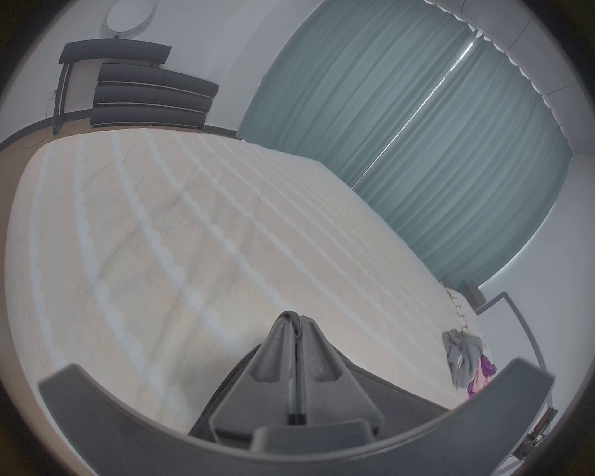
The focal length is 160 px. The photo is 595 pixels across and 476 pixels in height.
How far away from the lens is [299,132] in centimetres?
148.7

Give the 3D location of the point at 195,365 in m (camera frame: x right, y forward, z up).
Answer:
(-0.088, 0.101, -0.110)

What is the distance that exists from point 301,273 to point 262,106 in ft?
7.024

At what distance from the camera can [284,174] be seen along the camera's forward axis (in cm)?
52.3

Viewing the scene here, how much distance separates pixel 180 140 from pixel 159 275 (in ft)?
1.211

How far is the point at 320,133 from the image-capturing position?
139.2 cm

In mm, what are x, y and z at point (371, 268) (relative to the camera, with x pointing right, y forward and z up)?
(199, 407, -82)

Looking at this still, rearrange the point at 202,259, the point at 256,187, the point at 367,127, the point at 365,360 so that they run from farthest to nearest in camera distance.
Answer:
the point at 367,127 > the point at 256,187 > the point at 365,360 > the point at 202,259

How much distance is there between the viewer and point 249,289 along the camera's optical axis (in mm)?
184

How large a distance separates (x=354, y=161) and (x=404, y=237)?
844 mm

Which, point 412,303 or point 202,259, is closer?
point 202,259

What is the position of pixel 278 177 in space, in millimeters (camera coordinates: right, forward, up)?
(-59, 472, 185)

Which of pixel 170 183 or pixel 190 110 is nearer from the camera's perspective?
pixel 170 183

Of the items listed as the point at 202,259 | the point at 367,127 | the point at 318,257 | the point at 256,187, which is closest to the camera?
the point at 202,259

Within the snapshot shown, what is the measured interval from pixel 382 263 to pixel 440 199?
1.209 m

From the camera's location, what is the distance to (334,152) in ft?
4.565

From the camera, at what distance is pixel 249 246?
0.228 metres

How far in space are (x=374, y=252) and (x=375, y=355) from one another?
351 mm

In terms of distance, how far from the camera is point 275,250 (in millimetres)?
254

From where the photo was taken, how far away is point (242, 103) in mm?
1571

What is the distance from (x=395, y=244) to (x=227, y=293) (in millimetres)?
889

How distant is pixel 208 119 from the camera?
4.855ft

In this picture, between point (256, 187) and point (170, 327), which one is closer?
point (170, 327)
